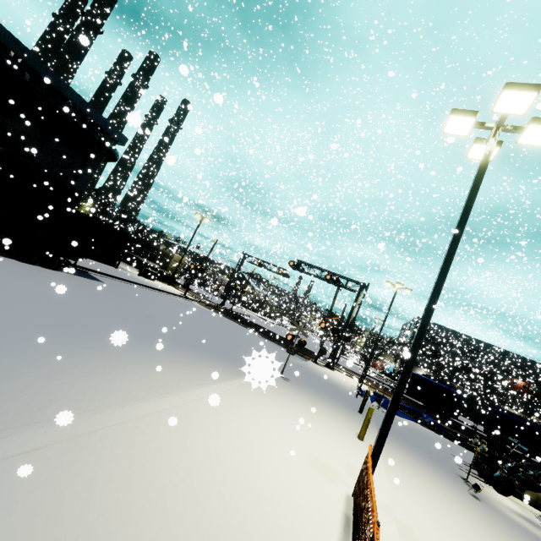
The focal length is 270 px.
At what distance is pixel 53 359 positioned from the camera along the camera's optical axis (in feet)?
20.6

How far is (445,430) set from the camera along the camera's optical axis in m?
20.2

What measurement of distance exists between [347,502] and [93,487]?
4758 mm

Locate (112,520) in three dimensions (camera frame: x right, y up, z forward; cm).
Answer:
(-178, -282, 306)

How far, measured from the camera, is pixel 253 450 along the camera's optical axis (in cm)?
581

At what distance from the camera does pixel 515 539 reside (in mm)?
7703

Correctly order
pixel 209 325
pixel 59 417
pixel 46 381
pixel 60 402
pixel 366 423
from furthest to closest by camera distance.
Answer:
pixel 209 325
pixel 366 423
pixel 46 381
pixel 60 402
pixel 59 417

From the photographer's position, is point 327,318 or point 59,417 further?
point 327,318

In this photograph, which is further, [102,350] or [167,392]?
[102,350]

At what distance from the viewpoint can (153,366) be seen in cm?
845

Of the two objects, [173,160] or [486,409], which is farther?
[486,409]

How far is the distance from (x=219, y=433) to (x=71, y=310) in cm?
785

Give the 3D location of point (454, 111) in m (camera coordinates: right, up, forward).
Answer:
(4.99, 4.32, 7.34)

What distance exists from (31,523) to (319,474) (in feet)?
17.3

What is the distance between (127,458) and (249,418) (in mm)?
3764

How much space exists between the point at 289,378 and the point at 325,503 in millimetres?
9037

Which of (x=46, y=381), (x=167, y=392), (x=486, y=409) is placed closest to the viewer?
(x=46, y=381)

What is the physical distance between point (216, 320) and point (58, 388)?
19812mm

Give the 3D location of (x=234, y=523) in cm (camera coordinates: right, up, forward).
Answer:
(-50, -350, 374)

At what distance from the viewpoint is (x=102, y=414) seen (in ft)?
15.4

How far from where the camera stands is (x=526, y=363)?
53625 mm

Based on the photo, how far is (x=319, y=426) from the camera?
9047 millimetres

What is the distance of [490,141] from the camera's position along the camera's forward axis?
7094mm
